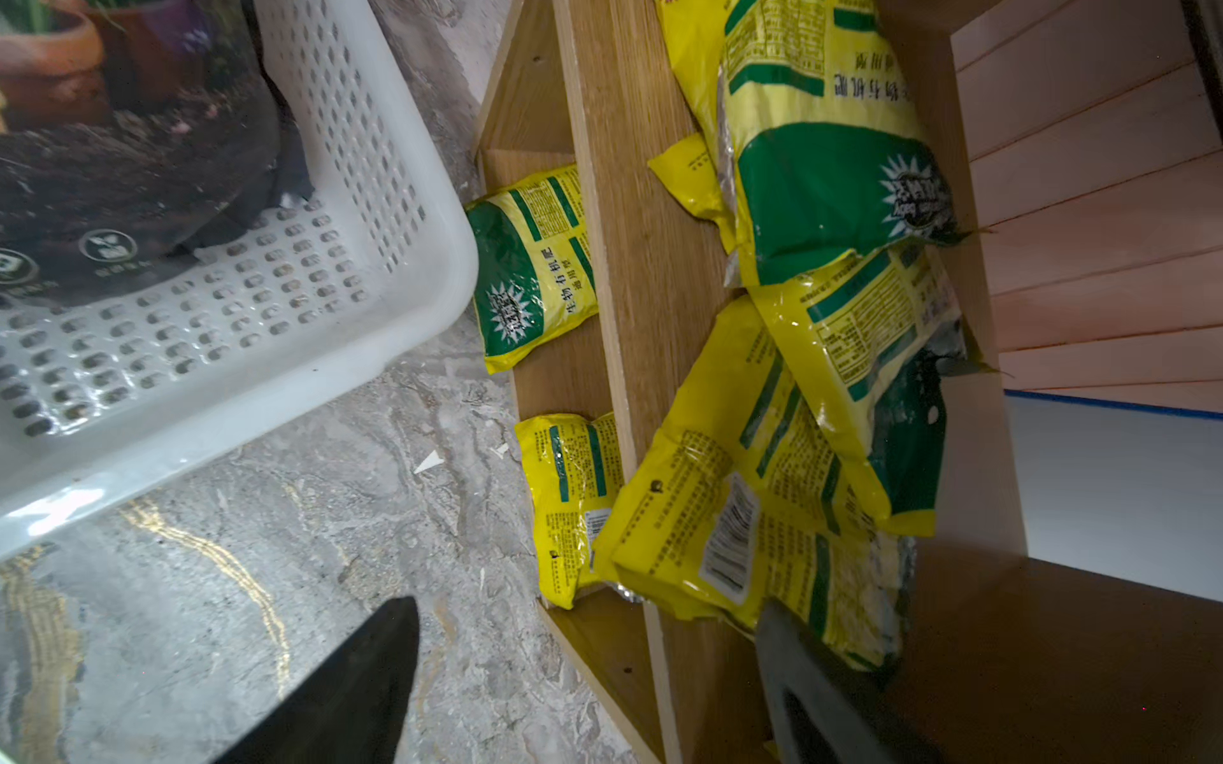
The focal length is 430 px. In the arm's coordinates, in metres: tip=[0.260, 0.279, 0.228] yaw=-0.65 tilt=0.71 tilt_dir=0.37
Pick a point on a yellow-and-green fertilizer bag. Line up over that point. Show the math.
Yellow-and-green fertilizer bag: pixel (537, 300)
Where the gripper would land: (462, 496)
Error right in the image: about 0.034 m
Error up in the image: about 0.119 m
Image right, in the arm's axes = (cos(yaw), sin(yaw)) = (cos(-0.65), sin(-0.65)) = (0.796, -0.605)
Image up, in the arm's axes = (-sin(yaw), cos(yaw)) = (0.605, 0.796)
Move = error right * image right + error up * image up = 0.034 * (0.796, -0.605) + 0.119 * (0.605, 0.796) = (0.099, 0.074) m
New position = tip + move = (0.260, 0.279) + (0.099, 0.074) = (0.359, 0.353) m
Length of the move = sqrt(0.099^2 + 0.074^2) = 0.124 m
Lined up before moving (within 0.02 m)? 0.124 >= 0.02, so no
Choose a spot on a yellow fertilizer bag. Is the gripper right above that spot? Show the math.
Yellow fertilizer bag: pixel (571, 452)
Where the gripper would land: (462, 496)
Error right in the image: about 0.062 m
Error up in the image: about 0.029 m
Image right, in the arm's axes = (cos(yaw), sin(yaw)) = (cos(-0.65), sin(-0.65)) = (0.796, -0.605)
Image up, in the arm's axes = (-sin(yaw), cos(yaw)) = (0.605, 0.796)
Move = error right * image right + error up * image up = 0.062 * (0.796, -0.605) + 0.029 * (0.605, 0.796) = (0.067, -0.014) m
New position = tip + move = (0.260, 0.279) + (0.067, -0.014) = (0.327, 0.265) m
Length of the move = sqrt(0.067^2 + (-0.014)^2) = 0.068 m
Lined up (within 0.02 m)? 0.068 >= 0.02, so no
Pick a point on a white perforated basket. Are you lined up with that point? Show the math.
White perforated basket: pixel (146, 380)
Where the gripper would land: (462, 496)
Error right in the image: about -0.170 m
Error up in the image: about 0.064 m
Image right, in the arm's axes = (cos(yaw), sin(yaw)) = (cos(-0.65), sin(-0.65)) = (0.796, -0.605)
Image up, in the arm's axes = (-sin(yaw), cos(yaw)) = (0.605, 0.796)
Move = error right * image right + error up * image up = -0.170 * (0.796, -0.605) + 0.064 * (0.605, 0.796) = (-0.097, 0.154) m
New position = tip + move = (0.260, 0.279) + (-0.097, 0.154) = (0.163, 0.433) m
Length of the move = sqrt((-0.097)^2 + 0.154^2) = 0.182 m
Lined up (within 0.02 m)? 0.182 >= 0.02, so no
